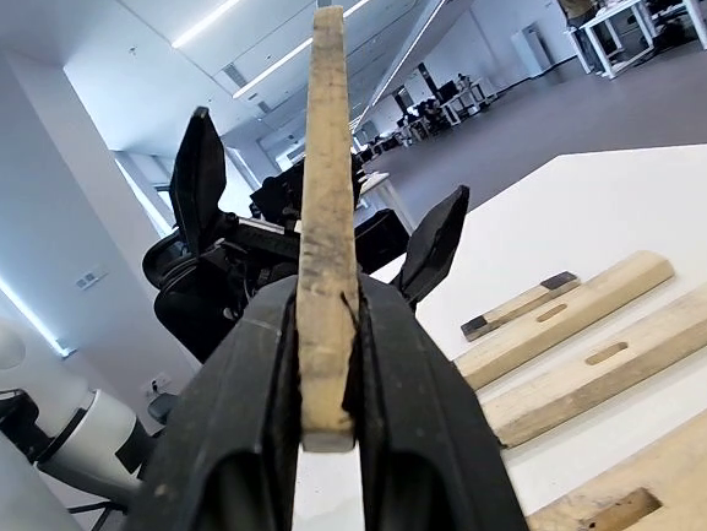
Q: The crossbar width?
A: 0.012 metres
